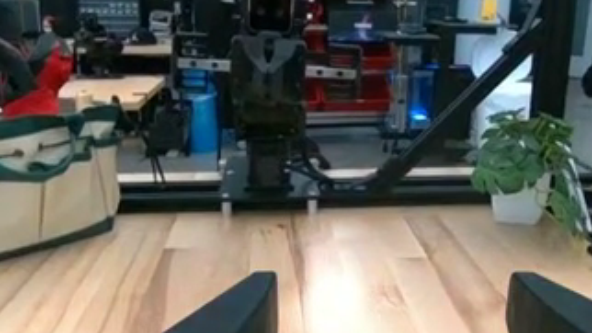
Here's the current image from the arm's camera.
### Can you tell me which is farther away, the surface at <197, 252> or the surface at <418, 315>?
The surface at <197, 252> is further away.

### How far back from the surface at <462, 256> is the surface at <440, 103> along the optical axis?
Depth difference is 352.6 cm.

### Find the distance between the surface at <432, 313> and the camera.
49.9 cm, roughly.

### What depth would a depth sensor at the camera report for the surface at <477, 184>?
It's about 64.7 cm away.

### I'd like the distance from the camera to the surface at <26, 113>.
That's 64.3 cm.

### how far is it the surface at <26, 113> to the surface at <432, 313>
roughly 45.9 cm

